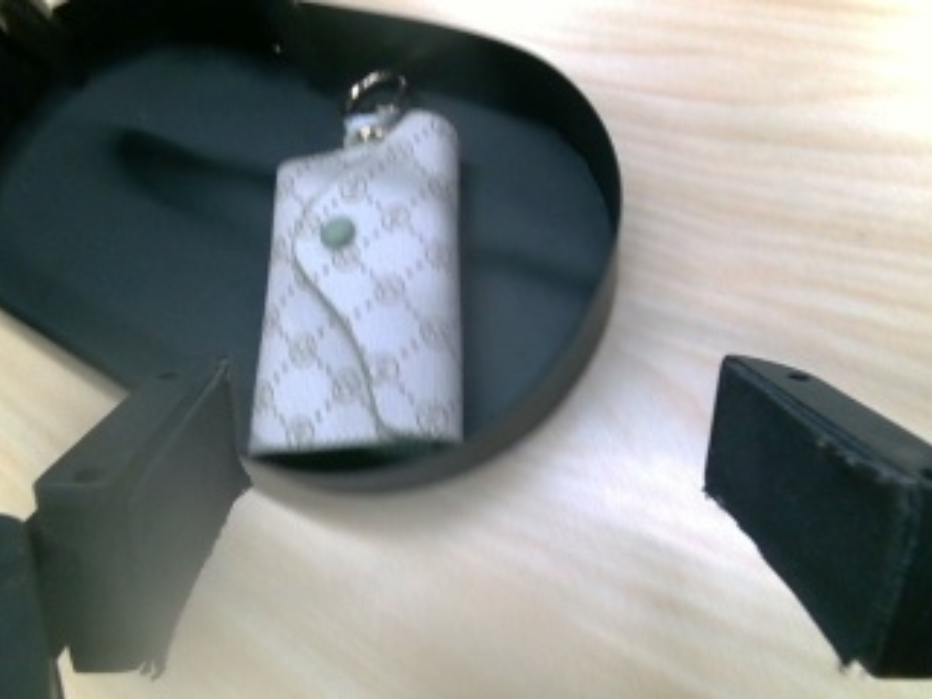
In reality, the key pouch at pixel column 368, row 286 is 0.059 meters wide.
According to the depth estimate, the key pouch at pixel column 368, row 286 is 0.178 meters from the camera.
